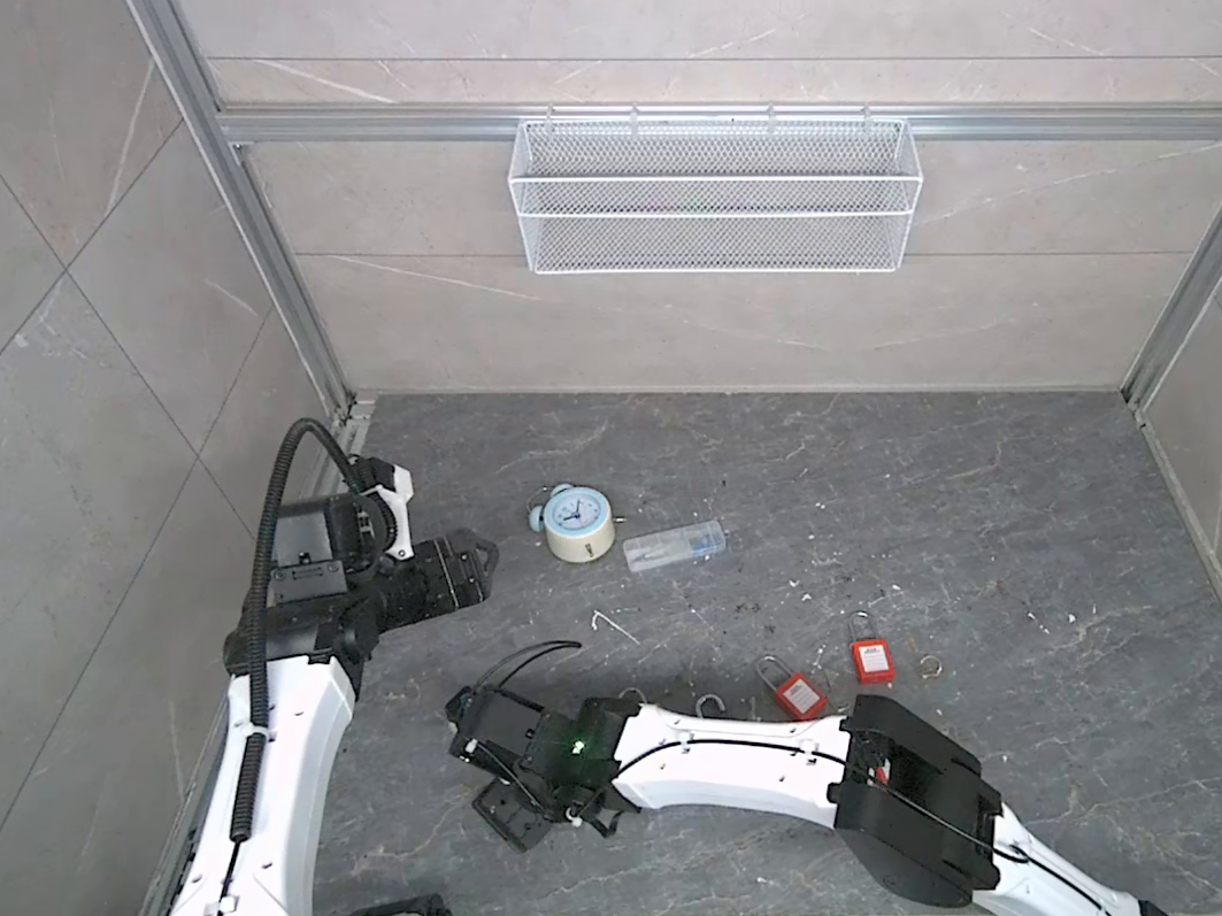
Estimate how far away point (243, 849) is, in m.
0.435
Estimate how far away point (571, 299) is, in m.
1.153
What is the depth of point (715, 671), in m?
0.961
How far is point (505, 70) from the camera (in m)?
0.903
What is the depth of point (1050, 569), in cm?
104.8
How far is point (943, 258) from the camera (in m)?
1.084
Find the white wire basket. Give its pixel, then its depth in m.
(573, 216), 1.012 m
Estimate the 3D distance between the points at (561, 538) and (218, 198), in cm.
56.4
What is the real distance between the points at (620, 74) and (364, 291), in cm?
46.6
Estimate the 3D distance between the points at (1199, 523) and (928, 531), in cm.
39.6
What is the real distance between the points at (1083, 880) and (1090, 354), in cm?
82.4
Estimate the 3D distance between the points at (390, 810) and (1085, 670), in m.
0.777
